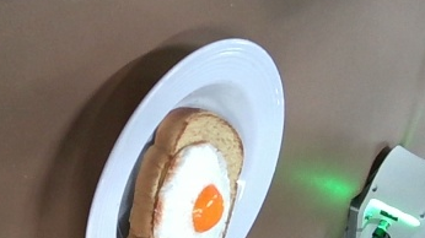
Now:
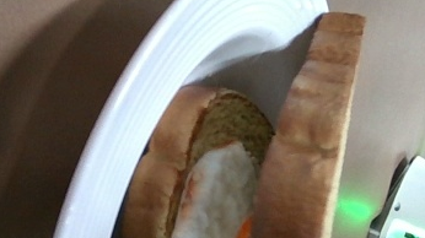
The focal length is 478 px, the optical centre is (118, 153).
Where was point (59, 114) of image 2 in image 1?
[100, 118]
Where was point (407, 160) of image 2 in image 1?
[389, 148]
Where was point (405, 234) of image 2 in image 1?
[381, 212]
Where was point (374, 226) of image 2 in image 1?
[354, 204]
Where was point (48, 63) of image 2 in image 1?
[95, 91]
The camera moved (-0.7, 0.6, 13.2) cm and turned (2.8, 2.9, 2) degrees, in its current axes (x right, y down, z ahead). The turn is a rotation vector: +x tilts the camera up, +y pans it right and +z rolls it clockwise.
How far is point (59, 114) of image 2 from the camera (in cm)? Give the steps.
In image 1: (100, 118)
Lens distortion: small
Without the rotation = (100, 118) rotated by (-2.8, -2.9, -2) degrees = (75, 142)
Disparity in y = 142 - 114 = 28 px
Pixels from centre = 142 - 153 = -11 px
Depth = (focal length × move down - pixels from centre × move ahead) / disparity = (478 × 0.6 - (-11) × 13.2) / 28 = (286.8 - (-145.2)) / 28 = 432 / 28 = 15.4 cm
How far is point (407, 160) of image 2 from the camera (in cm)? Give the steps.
In image 1: (389, 148)
Lens distortion: small
Without the rotation = (389, 148) rotated by (-2.8, -2.9, -2) degrees = (358, 162)
Disparity in x = 358 - 407 = -49 px
Pixels from centre = 358 - 118 = 240 px
Depth = (focal length × move right - pixels from centre × move ahead) / disparity = (478 × (-0.7) - 240 × 13.2) / (-49) = (-334.6 - 3168) / (-49) = -3502.6 / (-49) = 71.5 cm
